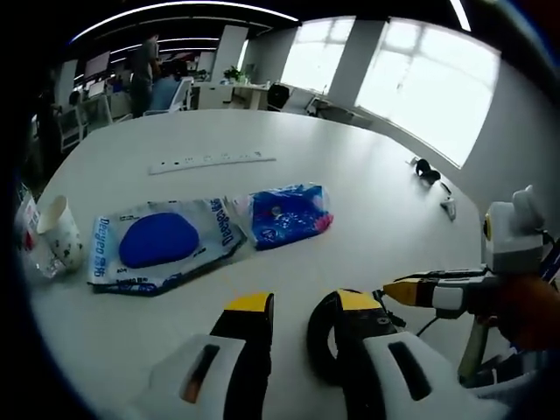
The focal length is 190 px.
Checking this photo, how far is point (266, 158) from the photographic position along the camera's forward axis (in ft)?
1.385

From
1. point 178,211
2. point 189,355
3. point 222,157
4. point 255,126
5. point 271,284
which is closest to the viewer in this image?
point 189,355

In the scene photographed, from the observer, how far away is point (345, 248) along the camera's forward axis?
27.2cm

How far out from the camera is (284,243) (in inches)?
9.59

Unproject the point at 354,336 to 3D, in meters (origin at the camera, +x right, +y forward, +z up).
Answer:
(0.025, 0.065, -0.052)

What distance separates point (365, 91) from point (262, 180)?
2.787m

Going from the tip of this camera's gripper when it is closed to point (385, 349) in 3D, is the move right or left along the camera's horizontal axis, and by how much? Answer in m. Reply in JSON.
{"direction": "right", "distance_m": 0.037}

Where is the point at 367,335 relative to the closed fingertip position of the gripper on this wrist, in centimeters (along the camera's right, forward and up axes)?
(3.3, -6.0, -0.2)

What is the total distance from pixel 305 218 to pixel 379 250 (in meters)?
0.136

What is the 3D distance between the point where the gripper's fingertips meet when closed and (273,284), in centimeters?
8.2

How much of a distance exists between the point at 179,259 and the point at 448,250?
0.551 metres

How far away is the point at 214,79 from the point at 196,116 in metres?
4.931

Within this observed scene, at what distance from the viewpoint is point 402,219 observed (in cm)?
39.0

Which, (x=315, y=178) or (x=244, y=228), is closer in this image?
(x=244, y=228)

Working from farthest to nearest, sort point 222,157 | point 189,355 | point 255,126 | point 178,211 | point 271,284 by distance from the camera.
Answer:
point 255,126
point 222,157
point 178,211
point 271,284
point 189,355

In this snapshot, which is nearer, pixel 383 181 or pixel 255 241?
pixel 255 241

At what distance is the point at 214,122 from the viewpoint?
21.90 inches

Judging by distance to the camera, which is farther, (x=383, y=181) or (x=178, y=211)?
(x=383, y=181)

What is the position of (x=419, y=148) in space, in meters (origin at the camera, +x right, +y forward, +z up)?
(1.483, 1.793, 0.817)

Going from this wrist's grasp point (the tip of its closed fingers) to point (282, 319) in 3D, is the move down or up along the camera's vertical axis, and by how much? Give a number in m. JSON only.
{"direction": "down", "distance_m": 0.056}

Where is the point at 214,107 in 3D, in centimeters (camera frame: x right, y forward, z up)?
(-132.8, 238.9, 173.7)

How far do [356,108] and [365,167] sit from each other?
93.84 inches

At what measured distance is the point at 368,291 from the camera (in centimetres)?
22.0

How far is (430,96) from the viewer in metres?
1.463

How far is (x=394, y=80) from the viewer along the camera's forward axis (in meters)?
1.765

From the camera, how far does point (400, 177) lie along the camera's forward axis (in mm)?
640

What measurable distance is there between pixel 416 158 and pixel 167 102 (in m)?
2.194
